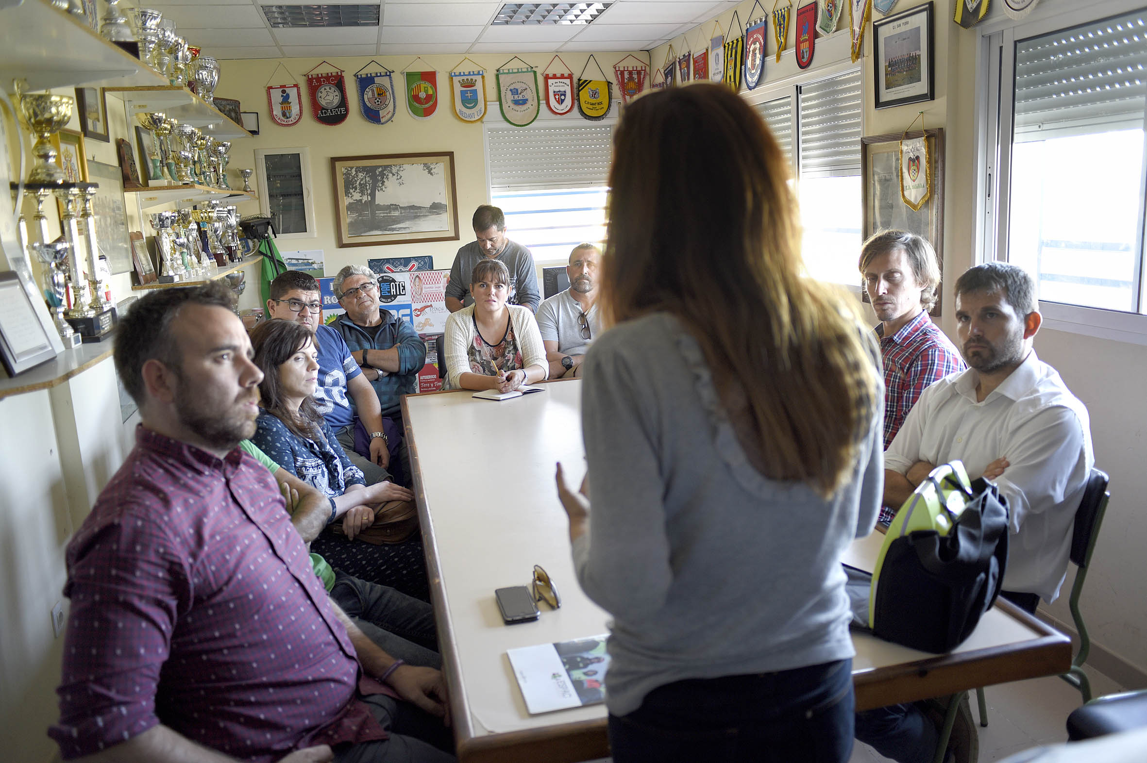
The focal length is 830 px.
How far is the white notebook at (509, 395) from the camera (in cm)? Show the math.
Edge pixels: (472, 397), (544, 388)
Real size ~ 30.8 cm
Size in pixels = sqrt((544 - 472)**2 + (397 - 388)**2) = 73 px
Depth = focal length * real size / size in pixels = 830 * 30.8 / 73 = 350.2 cm
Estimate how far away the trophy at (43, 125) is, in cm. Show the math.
Edge pixels: (47, 93), (47, 184)
Real size ~ 24.4 cm
Size in pixels = 184 - 93 = 91 px
Depth = focal length * real size / size in pixels = 830 * 24.4 / 91 = 222.5 cm
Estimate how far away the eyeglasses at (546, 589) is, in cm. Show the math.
Edge pixels: (539, 565), (552, 609)
Real size ~ 8.8 cm
Size in pixels = sqrt((552 - 539)**2 + (609 - 565)**2) = 46 px
Depth = focal length * real size / size in pixels = 830 * 8.8 / 46 = 158.8 cm
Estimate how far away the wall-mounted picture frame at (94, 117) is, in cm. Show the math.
Edge pixels: (89, 87), (95, 139)
Real size ~ 19.0 cm
Size in pixels = sqrt((95 - 89)**2 + (139 - 87)**2) = 52 px
Depth = focal length * real size / size in pixels = 830 * 19.0 / 52 = 303.3 cm
